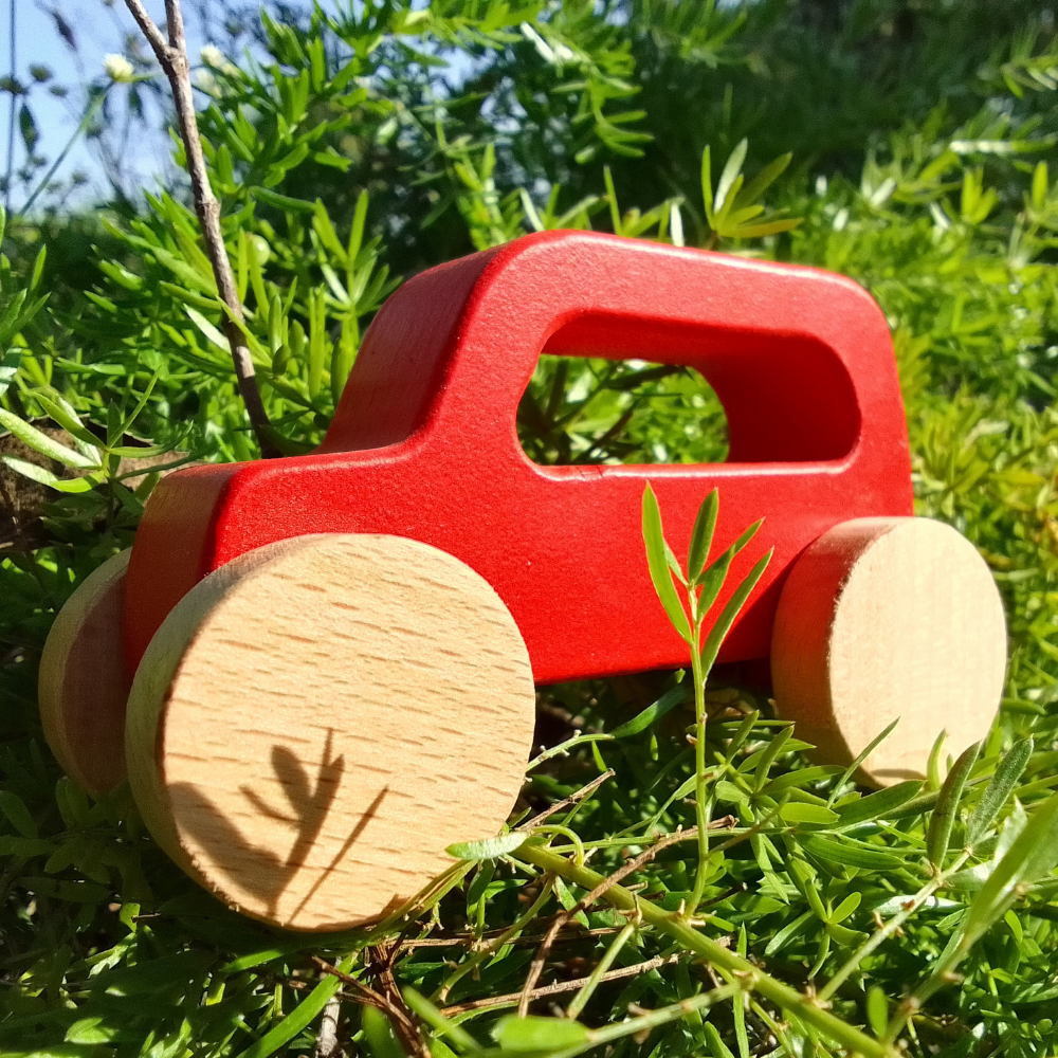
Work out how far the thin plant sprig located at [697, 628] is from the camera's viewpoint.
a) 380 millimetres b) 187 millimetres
b

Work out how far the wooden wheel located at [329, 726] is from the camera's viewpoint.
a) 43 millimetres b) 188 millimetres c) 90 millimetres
b

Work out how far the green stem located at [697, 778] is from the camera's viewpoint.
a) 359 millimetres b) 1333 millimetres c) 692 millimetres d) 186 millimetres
d

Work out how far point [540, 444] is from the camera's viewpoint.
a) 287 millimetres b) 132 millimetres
a

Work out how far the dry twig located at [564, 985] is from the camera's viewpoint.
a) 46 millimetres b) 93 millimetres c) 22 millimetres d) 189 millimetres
d

